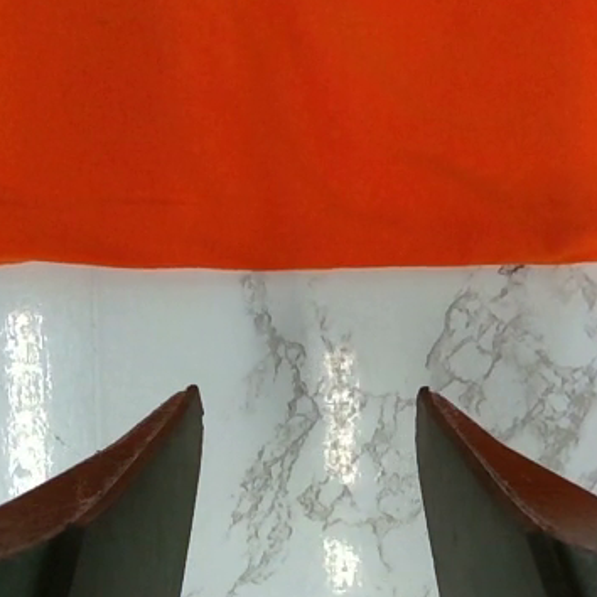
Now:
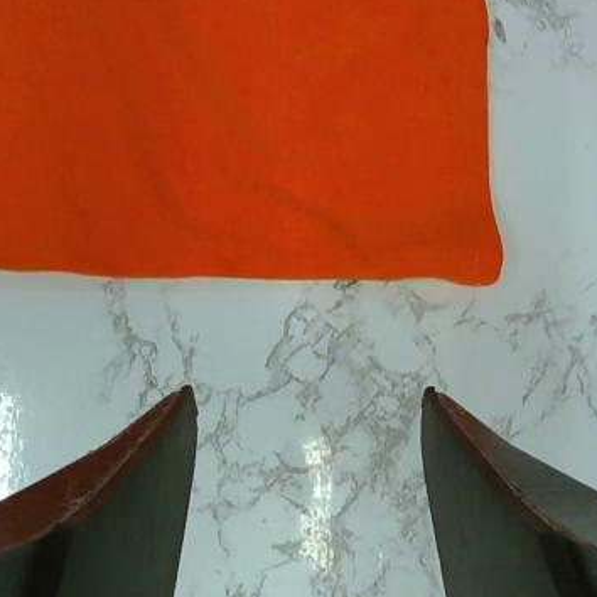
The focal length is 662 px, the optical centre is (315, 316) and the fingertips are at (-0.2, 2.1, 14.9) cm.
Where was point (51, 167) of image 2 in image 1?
[175, 142]
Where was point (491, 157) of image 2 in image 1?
out of view
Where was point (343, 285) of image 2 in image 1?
[508, 270]
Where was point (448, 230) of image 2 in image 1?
out of view
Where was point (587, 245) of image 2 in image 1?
out of view
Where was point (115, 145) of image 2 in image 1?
[248, 112]
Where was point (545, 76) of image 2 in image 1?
out of view
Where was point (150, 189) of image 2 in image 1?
[292, 165]
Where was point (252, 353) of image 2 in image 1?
[410, 351]
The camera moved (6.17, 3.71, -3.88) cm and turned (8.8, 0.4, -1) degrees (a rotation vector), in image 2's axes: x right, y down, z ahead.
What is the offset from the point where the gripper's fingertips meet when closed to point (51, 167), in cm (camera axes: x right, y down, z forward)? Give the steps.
In image 1: (175, 142)
Lens distortion: small
Corrected for the turn = (175, 142) rotated by (-8.8, -0.4, 1) degrees = (176, 245)
Disparity in x = 176 - 51 = 125 px
Pixels from centre = 176 - 315 = -139 px
Depth = (focal length × move right - pixels from centre × move ahead) / disparity = (662 × 6.17 - (-139) × (-3.88)) / 125 = (4084.54 - 539.32) / 125 = 3545.22 / 125 = 28.4 cm
Right of the camera = (x - centre x) × depth / focal length = (51 - 315) × 28.4 / 662 = -11.3 cm
Down from the camera = (y - centre y) × depth / focal length = (167 - 316) × 28.4 / 662 = -6.4 cm
Offset = (right, down, depth) - fingertips = (-11.3, -6.4, 28.4) - (-0.2, 2.1, 14.9) = (-11.1, -8.5, 13.5) cm
Is that point where the fingertips would close? no
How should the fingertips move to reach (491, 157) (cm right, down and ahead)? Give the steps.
In image 1: out of view, so can't triangulate
Depth by eye ≈ 31.7 cm
Right of the camera = (x - centre x) × depth / focal length = (491 - 315) × 31.7 / 662 = 8.4 cm
Down from the camera = (y - centre y) × depth / focal length = (157 - 316) × 31.7 / 662 = -7.6 cm
Offset = (right, down, depth) - fingertips = (8.4, -7.6, 31.7) - (-0.2, 2.1, 14.9) = (8.6, -9.7, 16.8) cm
Is that point where the fingertips would close? no
